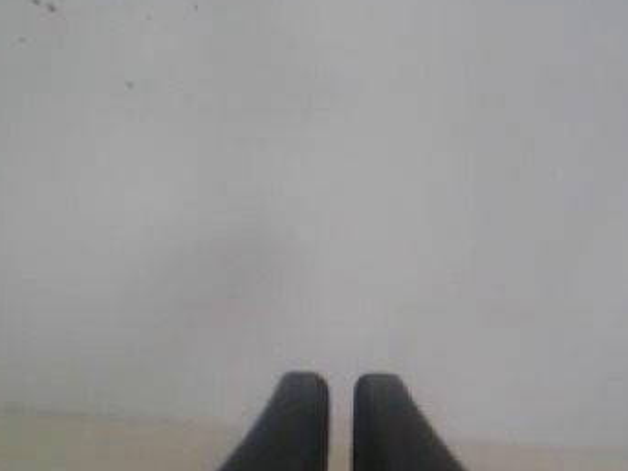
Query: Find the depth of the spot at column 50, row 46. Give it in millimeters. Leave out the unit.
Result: 599
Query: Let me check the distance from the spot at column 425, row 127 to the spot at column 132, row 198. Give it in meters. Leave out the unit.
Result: 0.228
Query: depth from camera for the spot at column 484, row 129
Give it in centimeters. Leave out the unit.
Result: 70.6
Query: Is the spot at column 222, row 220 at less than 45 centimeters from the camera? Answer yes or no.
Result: No.
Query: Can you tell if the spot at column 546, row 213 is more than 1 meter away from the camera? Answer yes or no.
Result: No.
